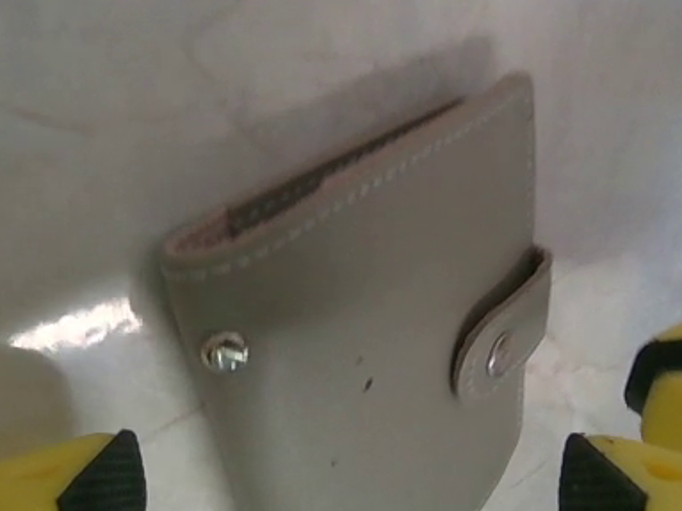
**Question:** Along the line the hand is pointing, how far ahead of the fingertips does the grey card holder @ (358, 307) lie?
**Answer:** 2.6 centimeters forward.

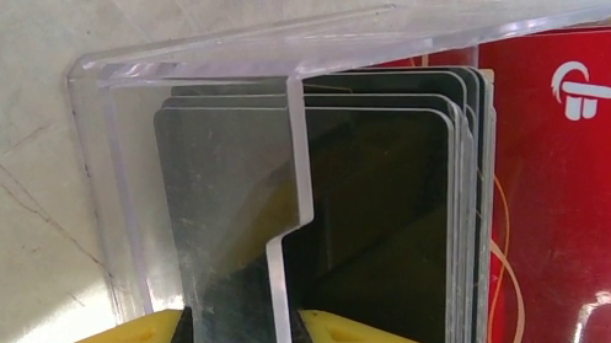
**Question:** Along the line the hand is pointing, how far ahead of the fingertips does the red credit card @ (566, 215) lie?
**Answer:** 1.1 centimeters forward.

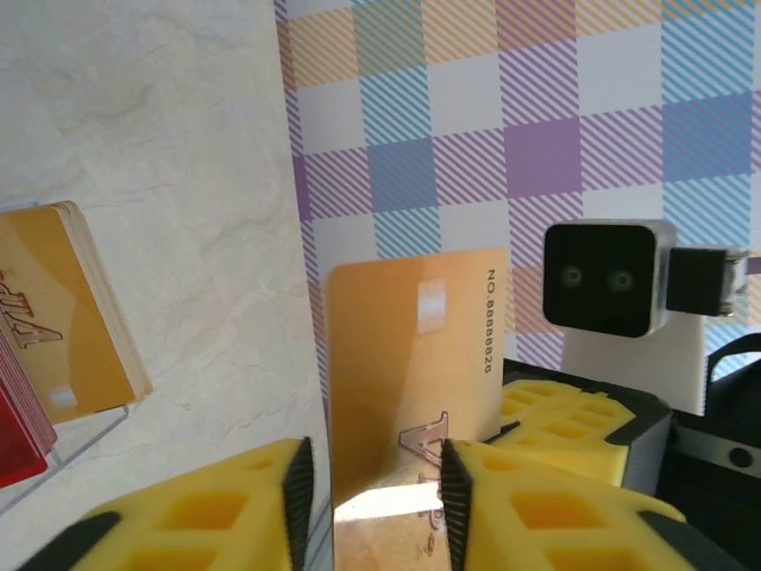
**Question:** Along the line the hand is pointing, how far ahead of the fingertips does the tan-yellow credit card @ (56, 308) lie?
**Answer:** 8.8 centimeters forward.

